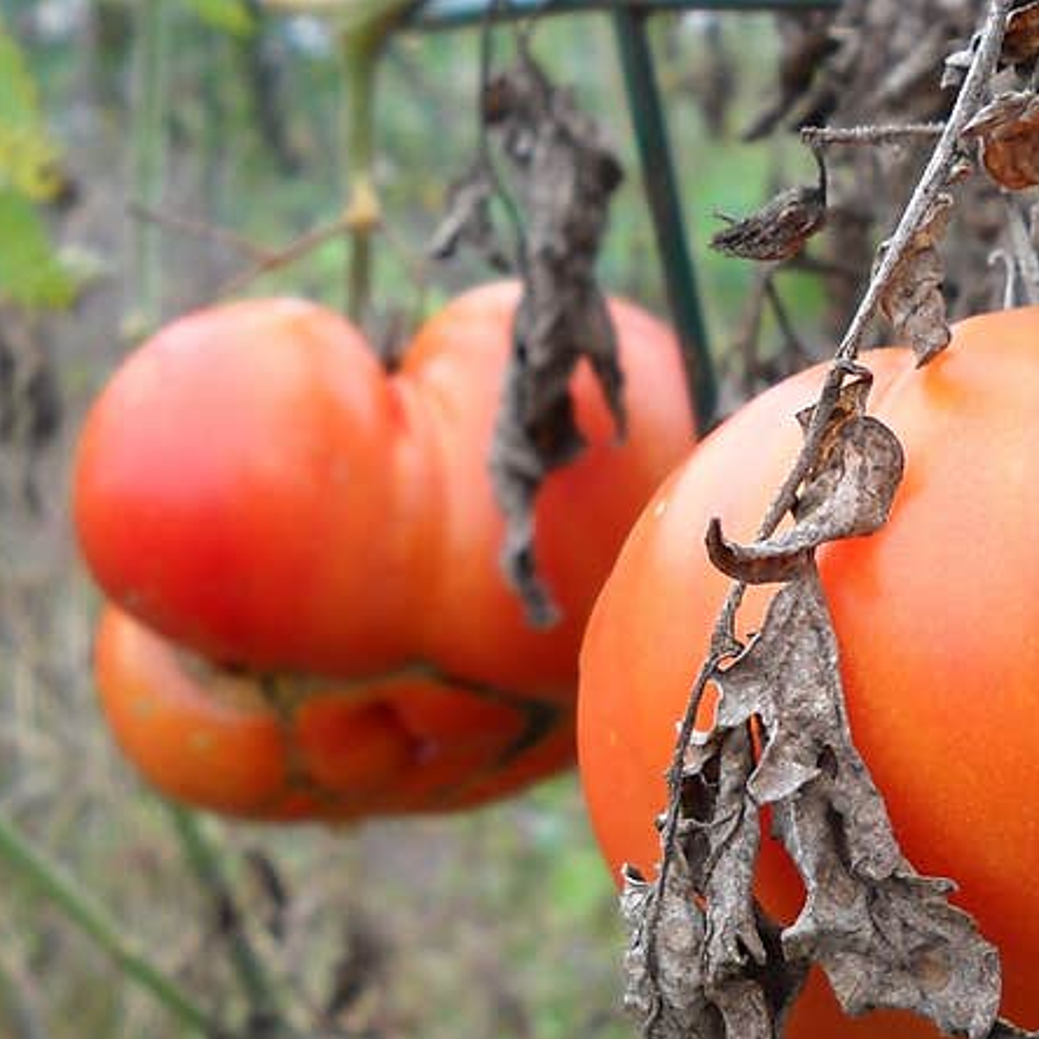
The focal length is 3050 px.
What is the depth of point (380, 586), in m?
0.45
